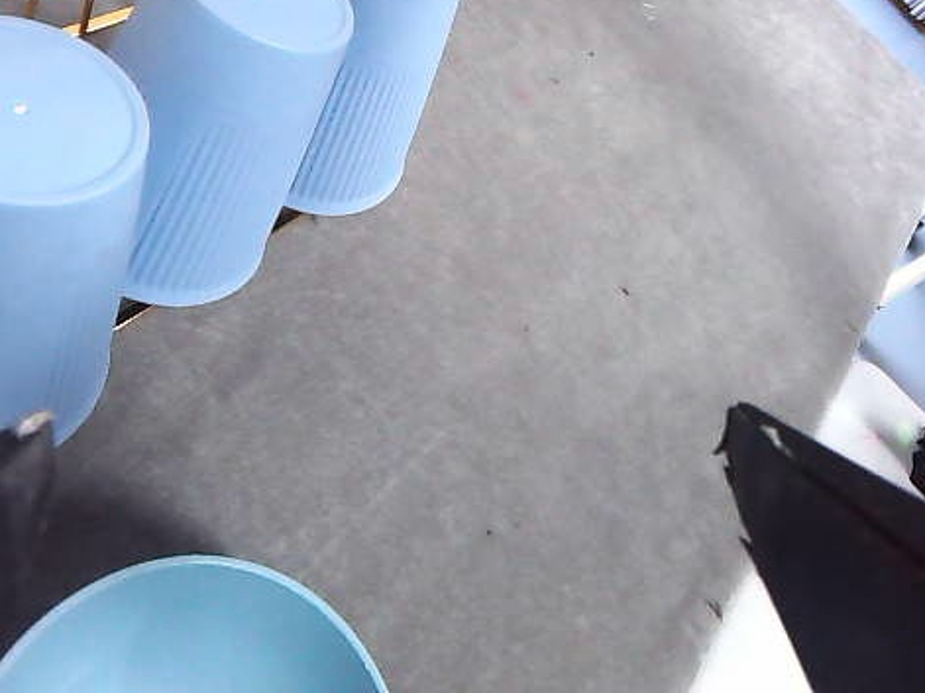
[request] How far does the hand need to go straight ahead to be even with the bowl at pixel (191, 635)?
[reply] 0.109 m
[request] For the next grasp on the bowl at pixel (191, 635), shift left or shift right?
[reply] Left
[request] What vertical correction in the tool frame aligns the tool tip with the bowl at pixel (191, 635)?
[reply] 0.145 m down
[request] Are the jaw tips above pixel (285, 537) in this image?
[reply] Yes
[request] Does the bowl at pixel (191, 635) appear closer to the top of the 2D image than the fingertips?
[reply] No
